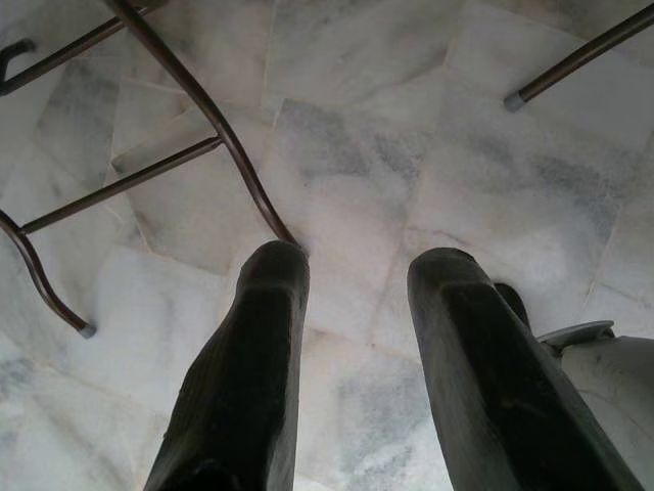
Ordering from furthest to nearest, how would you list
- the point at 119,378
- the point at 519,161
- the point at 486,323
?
the point at 119,378
the point at 519,161
the point at 486,323

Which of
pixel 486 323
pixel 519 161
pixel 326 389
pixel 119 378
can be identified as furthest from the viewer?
pixel 119 378

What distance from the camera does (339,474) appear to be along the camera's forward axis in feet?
2.192

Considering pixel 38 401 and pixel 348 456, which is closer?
pixel 348 456

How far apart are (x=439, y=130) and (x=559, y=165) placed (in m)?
0.182

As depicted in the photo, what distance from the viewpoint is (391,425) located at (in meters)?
0.646

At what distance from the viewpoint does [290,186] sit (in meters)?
0.702

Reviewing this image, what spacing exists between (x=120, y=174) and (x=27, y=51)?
35.3 centimetres

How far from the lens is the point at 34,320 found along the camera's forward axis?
33.21 inches

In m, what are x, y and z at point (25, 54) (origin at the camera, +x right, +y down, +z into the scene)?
(-0.624, -0.400, 0.848)

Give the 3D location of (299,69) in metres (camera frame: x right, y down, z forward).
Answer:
(-0.047, -0.310, 0.710)

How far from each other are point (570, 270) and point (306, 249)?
402 millimetres

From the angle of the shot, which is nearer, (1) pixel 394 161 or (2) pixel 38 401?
(1) pixel 394 161

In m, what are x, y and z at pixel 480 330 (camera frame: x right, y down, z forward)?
(0.025, 0.013, 0.065)

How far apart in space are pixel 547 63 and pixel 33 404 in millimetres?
1123

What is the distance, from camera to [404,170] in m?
0.654

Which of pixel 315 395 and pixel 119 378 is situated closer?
pixel 315 395

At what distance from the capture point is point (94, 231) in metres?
0.813

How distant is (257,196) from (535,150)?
0.420 metres

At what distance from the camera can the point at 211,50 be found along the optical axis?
0.764 m

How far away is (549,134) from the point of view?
0.603 metres

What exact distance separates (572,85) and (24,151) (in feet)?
3.401

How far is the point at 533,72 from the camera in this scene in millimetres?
609
